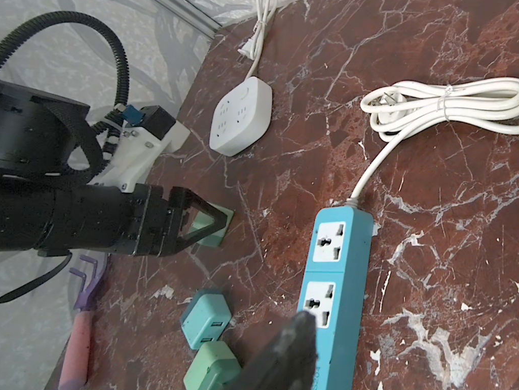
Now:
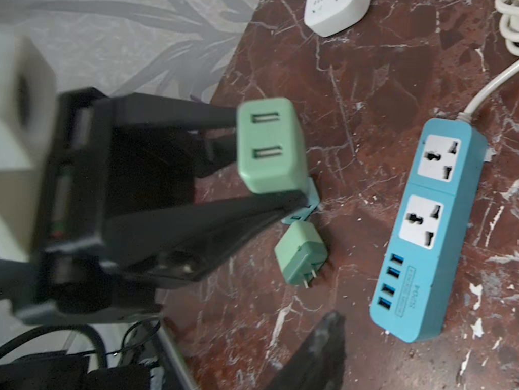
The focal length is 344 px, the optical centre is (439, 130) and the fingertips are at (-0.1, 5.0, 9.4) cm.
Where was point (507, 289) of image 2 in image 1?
[399, 346]
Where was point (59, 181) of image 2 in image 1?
out of view
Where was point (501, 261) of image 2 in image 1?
[393, 321]
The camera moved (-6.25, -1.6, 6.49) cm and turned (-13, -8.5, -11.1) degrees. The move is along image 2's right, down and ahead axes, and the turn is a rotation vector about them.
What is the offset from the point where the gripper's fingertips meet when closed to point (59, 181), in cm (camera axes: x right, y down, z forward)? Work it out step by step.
Same point in image 1: out of view, so can't triangulate
Depth ≈ 15.0 cm
Right of the camera ≈ -16.6 cm
Down from the camera ≈ 2.0 cm
Offset = (right, down, depth) - fingertips = (-16.6, 2.0, 15.0) - (-0.1, 5.0, 9.4) = (-16.5, -3.0, 5.6) cm
If I closed now, would that point be between the fingertips? no
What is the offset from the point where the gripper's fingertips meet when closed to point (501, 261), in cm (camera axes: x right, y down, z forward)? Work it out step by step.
Same point in image 1: (393, 321)
Lens distortion: small
Without the rotation = (393, 321) rotated by (13, 8.5, 11.1) degrees = (421, 221)
Shift in x = 421 - 501 = -80 px
Pixels from centre = 421 - 439 = -18 px
Depth = (focal length * move right - pixels from centre * move ahead) / shift = (344 * (-6.25) - (-18) * 6.49) / (-80) = (-2150 - (-116.82)) / (-80) = -2033.18 / (-80) = 25.4 cm
Right of the camera ≈ 4.6 cm
Down from the camera ≈ 9.0 cm
Offset = (right, down, depth) - fingertips = (4.6, 9.0, 25.4) - (-0.1, 5.0, 9.4) = (4.7, 4.0, 16.0) cm
If I closed now, would that point be between the fingertips? no
